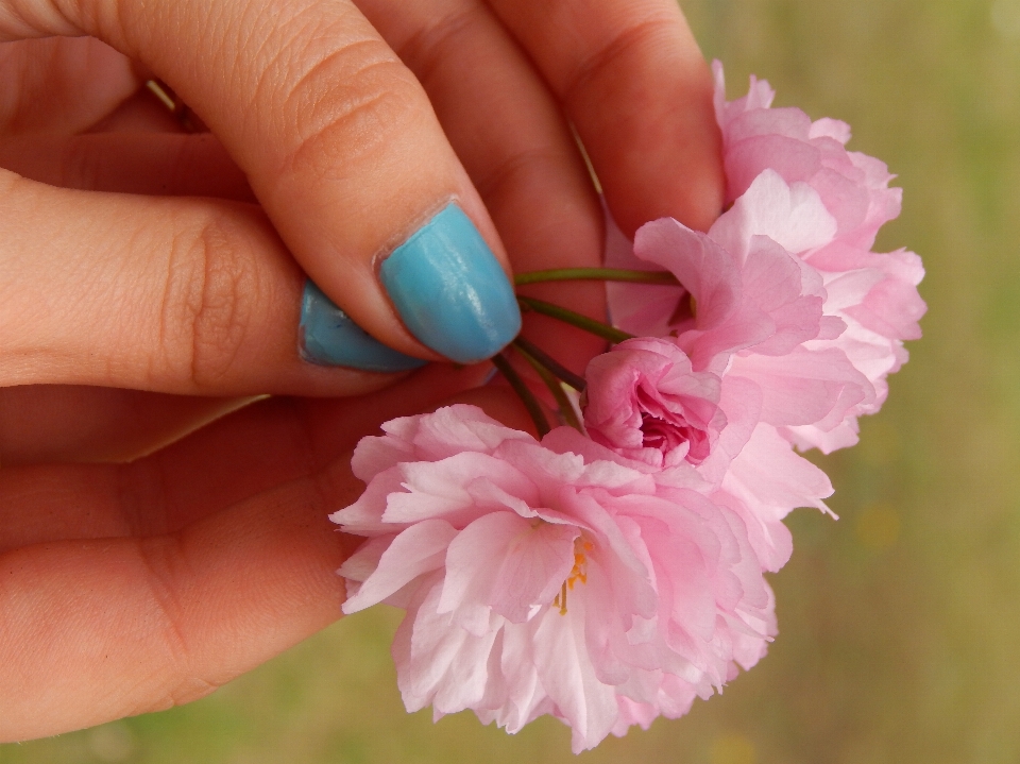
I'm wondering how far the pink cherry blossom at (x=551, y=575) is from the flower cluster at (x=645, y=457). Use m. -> 0.012 meters
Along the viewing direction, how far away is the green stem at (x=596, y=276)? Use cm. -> 12.4 centimeters
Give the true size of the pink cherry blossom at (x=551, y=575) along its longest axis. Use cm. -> 3.6 centimeters
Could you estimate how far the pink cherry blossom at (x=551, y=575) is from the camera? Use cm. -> 10.5 centimeters
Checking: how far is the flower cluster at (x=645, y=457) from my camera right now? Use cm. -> 10.3 centimeters
